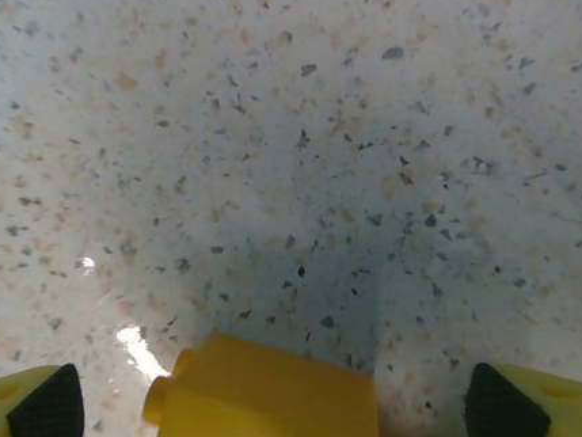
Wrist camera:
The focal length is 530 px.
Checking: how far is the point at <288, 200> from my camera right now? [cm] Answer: The point at <288, 200> sits 12.1 centimeters from the camera.
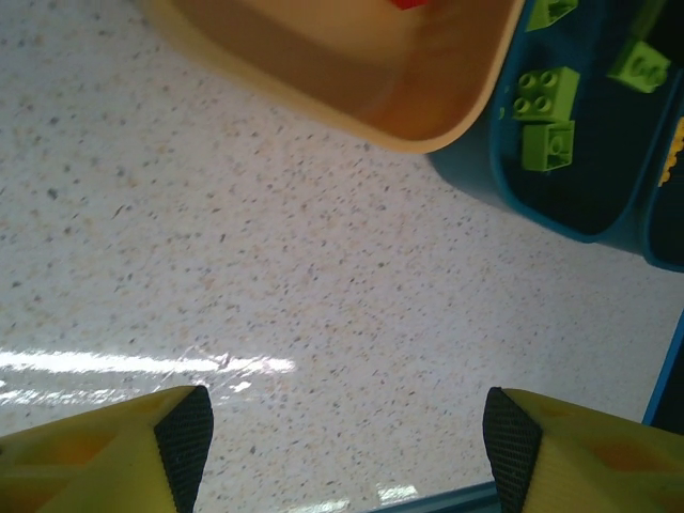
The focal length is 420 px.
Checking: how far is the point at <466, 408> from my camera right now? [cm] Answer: The point at <466, 408> sits 35.4 centimeters from the camera.
